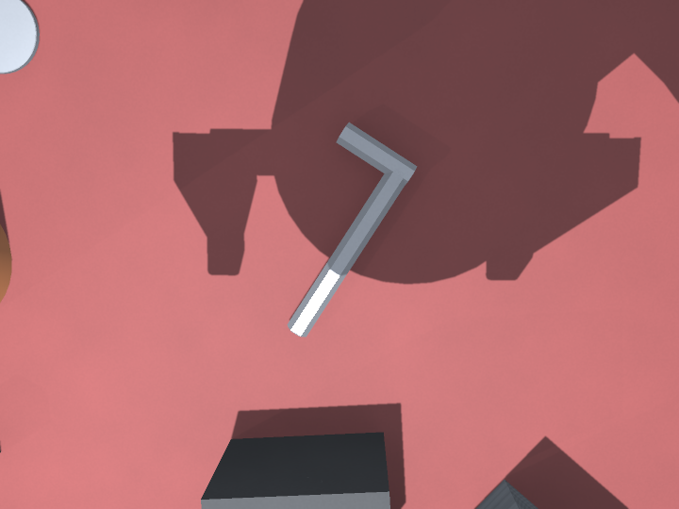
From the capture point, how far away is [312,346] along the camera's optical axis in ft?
0.64

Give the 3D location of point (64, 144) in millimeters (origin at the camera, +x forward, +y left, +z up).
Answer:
(190, 86, 34)

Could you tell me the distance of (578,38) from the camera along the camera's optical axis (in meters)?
0.18

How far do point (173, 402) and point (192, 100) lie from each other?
9.7 cm

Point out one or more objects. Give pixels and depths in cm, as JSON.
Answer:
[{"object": "hex key", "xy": [360, 226], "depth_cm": 18.3}]

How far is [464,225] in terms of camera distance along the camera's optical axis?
18.9 cm

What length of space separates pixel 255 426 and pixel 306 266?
56 millimetres

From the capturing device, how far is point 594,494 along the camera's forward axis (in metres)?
0.20

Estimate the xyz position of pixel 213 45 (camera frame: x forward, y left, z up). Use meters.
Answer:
(0.185, 0.038, 0.064)

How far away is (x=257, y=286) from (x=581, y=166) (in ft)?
0.35

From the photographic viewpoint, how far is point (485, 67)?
183 millimetres

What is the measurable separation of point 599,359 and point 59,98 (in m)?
0.19

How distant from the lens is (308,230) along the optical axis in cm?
19.0

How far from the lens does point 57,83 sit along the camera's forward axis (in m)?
0.19

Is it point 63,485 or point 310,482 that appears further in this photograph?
point 63,485

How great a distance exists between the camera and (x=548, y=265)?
189mm

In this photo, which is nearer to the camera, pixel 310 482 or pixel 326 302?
pixel 310 482
